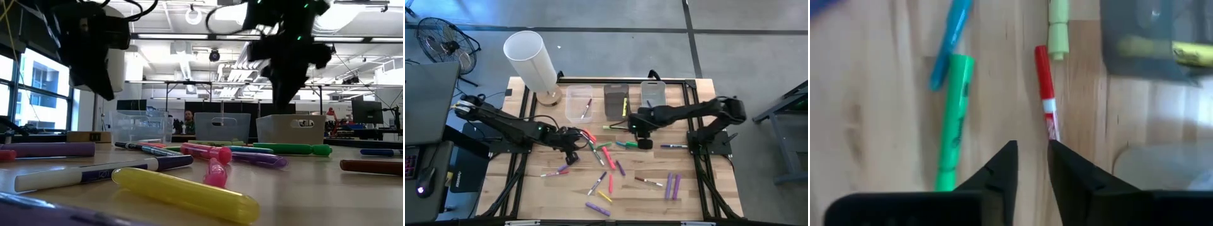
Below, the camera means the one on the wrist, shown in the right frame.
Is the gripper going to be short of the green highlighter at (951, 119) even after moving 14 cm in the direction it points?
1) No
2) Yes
1
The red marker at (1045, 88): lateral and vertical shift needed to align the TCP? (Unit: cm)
Right 1.6 cm and up 1.3 cm
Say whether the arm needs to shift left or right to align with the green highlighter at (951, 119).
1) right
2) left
2
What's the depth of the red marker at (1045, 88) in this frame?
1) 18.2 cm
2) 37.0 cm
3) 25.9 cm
1
